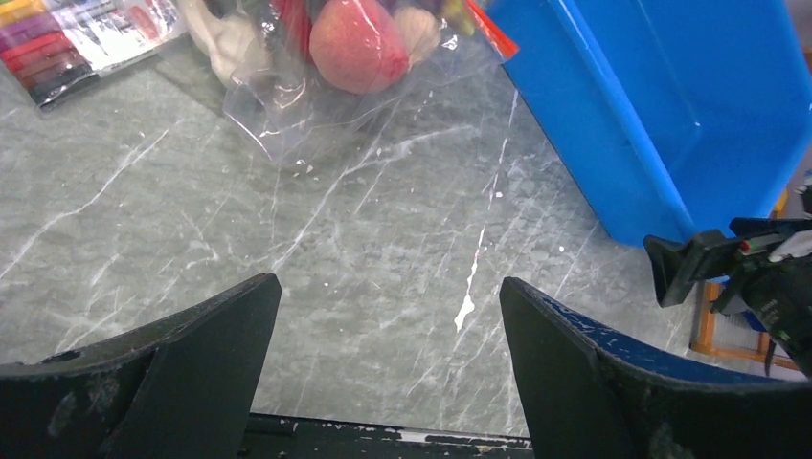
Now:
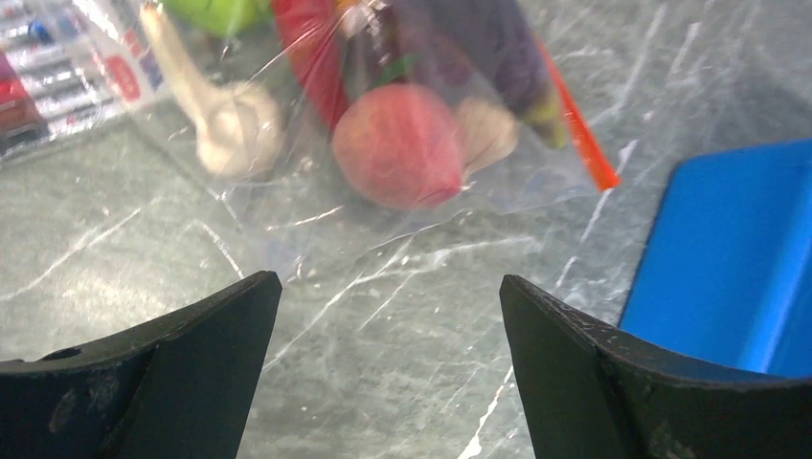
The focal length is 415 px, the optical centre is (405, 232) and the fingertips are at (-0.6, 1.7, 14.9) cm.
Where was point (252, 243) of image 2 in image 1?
[259, 148]
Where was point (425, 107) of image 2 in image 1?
[373, 2]
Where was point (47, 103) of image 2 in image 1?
[88, 48]
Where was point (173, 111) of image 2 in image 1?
[185, 46]
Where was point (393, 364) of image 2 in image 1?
[388, 239]
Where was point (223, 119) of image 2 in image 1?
[226, 40]
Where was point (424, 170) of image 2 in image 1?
[381, 46]
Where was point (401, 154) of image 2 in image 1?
[363, 35]
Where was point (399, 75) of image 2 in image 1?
out of view
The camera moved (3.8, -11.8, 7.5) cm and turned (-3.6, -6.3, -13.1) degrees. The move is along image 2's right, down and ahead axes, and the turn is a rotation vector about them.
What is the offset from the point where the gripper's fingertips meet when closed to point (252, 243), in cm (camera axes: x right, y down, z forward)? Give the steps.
Same point in image 1: (259, 148)
Lens distortion: small
Without the rotation = (259, 148) rotated by (3.6, 6.3, 13.1) degrees = (331, 98)
Shift in y = 98 - 243 = -145 px
Pixels from centre = 98 - 232 = -134 px
Depth = (focal length × move down - pixels from centre × move ahead) / shift = (415 × (-11.8) - (-134) × 7.5) / (-145) = (-4897 - (-1005)) / (-145) = -3892 / (-145) = 26.8 cm
Right of the camera = (x - centre x) × depth / focal length = (252 - 405) × 26.8 / 415 = -9.9 cm
Down from the camera = (y - centre y) × depth / focal length = (243 - 232) × 26.8 / 415 = 0.7 cm
Offset = (right, down, depth) - fingertips = (-9.9, 0.7, 26.8) - (-0.6, 1.7, 14.9) = (-9.3, -1.0, 11.9) cm
Between the fingers? no
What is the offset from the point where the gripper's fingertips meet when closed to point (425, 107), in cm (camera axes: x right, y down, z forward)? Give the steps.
Same point in image 1: (373, 2)
Lens distortion: small
Without the rotation = (373, 2) rotated by (3.6, 6.3, 13.1) degrees = (476, -30)
Shift in y = -30 - 107 = -137 px
Pixels from centre = -30 - 232 = -262 px
Depth = (focal length × move down - pixels from centre × move ahead) / shift = (415 × (-11.8) - (-262) × 7.5) / (-137) = (-4897 - (-1965)) / (-137) = -2932 / (-137) = 21.4 cm
Right of the camera = (x - centre x) × depth / focal length = (425 - 405) × 21.4 / 415 = 1.0 cm
Down from the camera = (y - centre y) × depth / focal length = (107 - 232) × 21.4 / 415 = -6.4 cm
Offset = (right, down, depth) - fingertips = (1.0, -6.4, 21.4) - (-0.6, 1.7, 14.9) = (1.6, -8.1, 6.5) cm
Between the fingers? no
